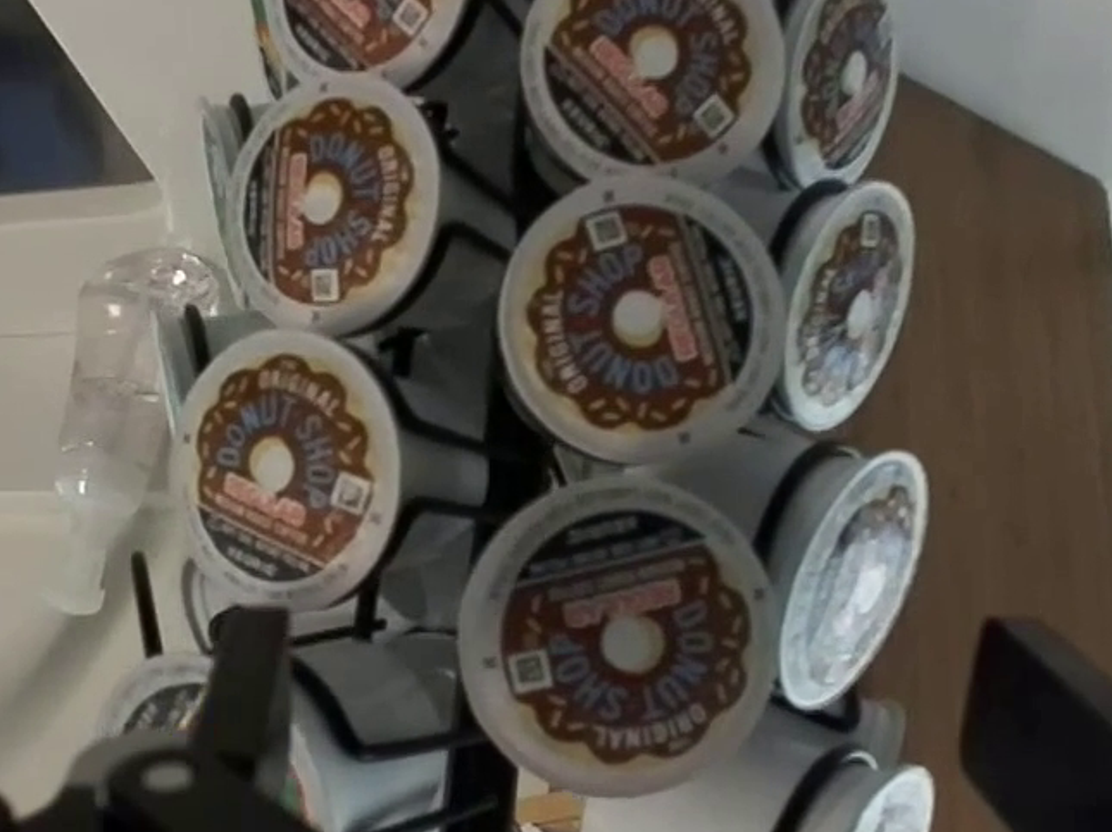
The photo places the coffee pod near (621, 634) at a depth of 0.198 m.
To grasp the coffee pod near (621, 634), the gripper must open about 0.050 m.
